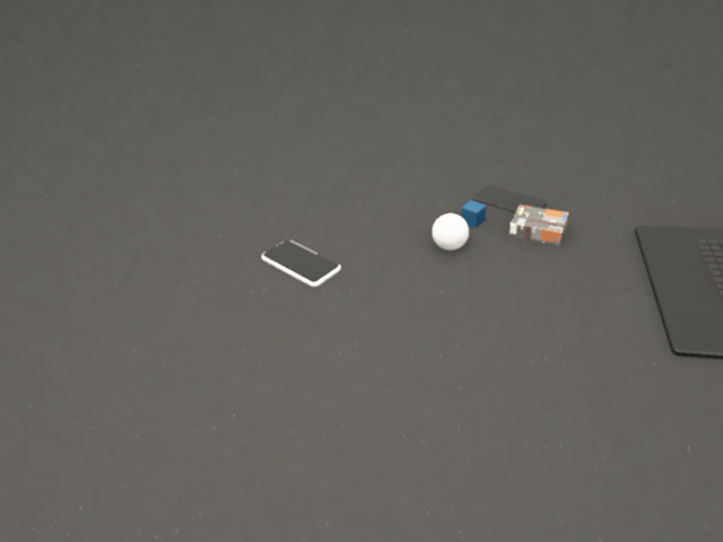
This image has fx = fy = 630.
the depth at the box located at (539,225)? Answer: 46.5 inches.
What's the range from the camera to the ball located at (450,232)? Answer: 45.0 inches.
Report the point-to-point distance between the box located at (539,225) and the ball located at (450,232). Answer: 7.0 inches.
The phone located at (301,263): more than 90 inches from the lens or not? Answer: No.
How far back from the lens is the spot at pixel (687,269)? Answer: 42.4 inches.
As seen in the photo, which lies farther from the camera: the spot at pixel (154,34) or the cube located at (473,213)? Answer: The spot at pixel (154,34).
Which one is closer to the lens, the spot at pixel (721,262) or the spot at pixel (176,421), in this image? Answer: The spot at pixel (176,421).
